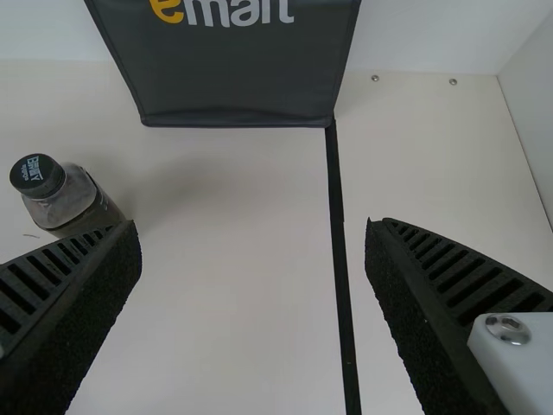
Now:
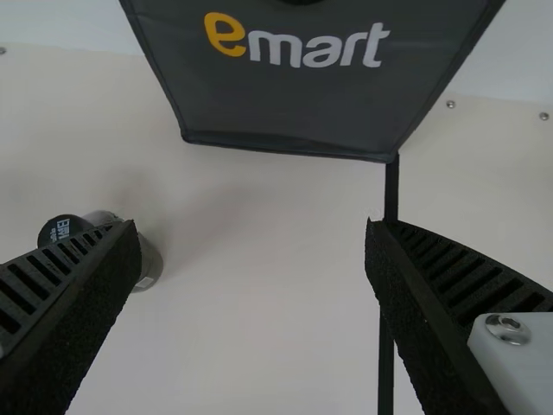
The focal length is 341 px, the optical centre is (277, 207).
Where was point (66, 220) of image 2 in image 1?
[36, 158]
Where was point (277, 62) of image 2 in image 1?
[211, 24]
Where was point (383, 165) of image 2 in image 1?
[322, 130]
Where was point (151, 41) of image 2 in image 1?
[104, 18]
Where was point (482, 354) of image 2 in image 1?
on the gripper
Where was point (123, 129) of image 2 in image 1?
[86, 121]
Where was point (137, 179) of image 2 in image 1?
[102, 161]
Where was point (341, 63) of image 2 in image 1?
[262, 21]
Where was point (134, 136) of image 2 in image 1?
[96, 126]
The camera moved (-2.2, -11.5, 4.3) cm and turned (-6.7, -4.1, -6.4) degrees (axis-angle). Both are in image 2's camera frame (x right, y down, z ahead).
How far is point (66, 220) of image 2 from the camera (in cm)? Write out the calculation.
In image 1: (36, 158)
Lens distortion: small
Corrected for the turn = (36, 158) rotated by (6.7, 4.1, 6.4) degrees = (74, 95)
Shift in y = 95 - 220 = -125 px
Pixels from centre = 95 - 207 = -112 px
Depth = (focal length * move down - pixels from centre * move ahead) / shift = (341 * (-11.5) - (-112) * 4.3) / (-125) = (-3921.5 - (-481.6)) / (-125) = -3439.9 / (-125) = 27.5 cm
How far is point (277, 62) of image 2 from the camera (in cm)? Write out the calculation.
In image 1: (211, 24)
Lens distortion: small
Corrected for the turn = (211, 24) rotated by (6.7, 4.1, 6.4) degrees = (256, -34)
Shift in y = -34 - 62 = -96 px
Pixels from centre = -34 - 207 = -241 px
Depth = (focal length * move down - pixels from centre * move ahead) / shift = (341 * (-11.5) - (-241) * 4.3) / (-96) = (-3921.5 - (-1036.3)) / (-96) = -2885.2 / (-96) = 30.1 cm
